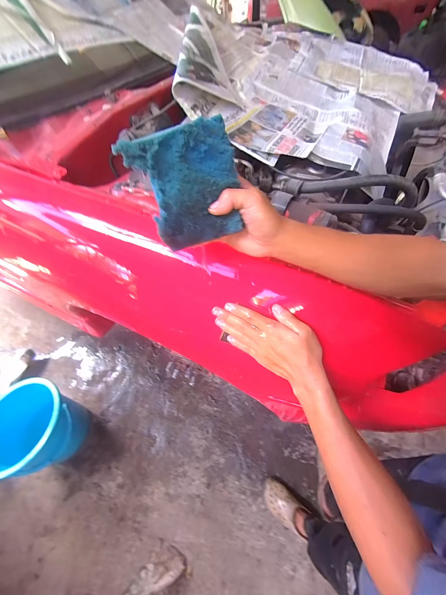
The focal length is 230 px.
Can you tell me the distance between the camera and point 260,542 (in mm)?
894

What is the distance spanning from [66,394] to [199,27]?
1622mm

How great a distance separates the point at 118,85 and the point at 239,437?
132.9 cm

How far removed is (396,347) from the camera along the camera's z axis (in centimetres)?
36.7

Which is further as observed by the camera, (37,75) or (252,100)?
(252,100)

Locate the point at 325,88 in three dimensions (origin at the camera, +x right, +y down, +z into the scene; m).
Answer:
(0.345, -0.711, 0.739)

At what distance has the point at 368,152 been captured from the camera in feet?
1.897

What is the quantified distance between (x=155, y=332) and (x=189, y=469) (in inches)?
35.28

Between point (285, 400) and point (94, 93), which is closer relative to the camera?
point (285, 400)

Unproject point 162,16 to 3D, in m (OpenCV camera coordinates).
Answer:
(-0.192, -0.898, 0.664)

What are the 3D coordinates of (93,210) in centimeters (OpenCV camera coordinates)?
(-26.0, -17.7, 44.3)

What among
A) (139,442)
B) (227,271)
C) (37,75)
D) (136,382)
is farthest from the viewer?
(136,382)

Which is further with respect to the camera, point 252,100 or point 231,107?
point 252,100

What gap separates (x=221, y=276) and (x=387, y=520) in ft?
1.154

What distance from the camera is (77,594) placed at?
0.859 metres

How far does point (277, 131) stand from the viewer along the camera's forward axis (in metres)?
0.597

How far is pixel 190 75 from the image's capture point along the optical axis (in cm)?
50.3

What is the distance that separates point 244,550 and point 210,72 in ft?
4.982

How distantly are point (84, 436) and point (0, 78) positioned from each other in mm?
1319

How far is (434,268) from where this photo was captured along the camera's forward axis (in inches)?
10.71

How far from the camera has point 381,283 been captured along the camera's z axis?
290mm

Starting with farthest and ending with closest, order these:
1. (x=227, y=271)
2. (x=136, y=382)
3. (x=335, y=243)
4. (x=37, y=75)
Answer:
(x=136, y=382), (x=37, y=75), (x=227, y=271), (x=335, y=243)

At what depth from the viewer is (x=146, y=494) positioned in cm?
99.4
